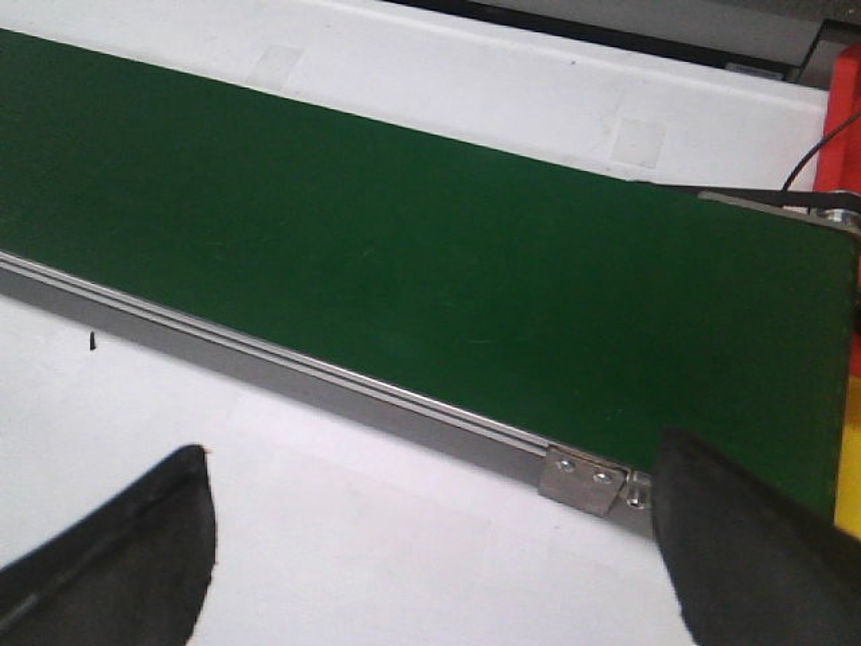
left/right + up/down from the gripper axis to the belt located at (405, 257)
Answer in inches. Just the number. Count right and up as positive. -0.6, -0.8
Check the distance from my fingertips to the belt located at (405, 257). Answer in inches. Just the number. 8.7
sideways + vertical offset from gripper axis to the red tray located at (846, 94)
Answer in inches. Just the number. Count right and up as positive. 10.1, 1.9
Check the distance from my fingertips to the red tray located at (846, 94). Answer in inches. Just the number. 16.9
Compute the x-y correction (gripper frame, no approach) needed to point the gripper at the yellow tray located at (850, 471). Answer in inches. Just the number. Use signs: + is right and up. 8.1, -4.8
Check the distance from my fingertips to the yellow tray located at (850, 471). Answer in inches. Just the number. 11.9
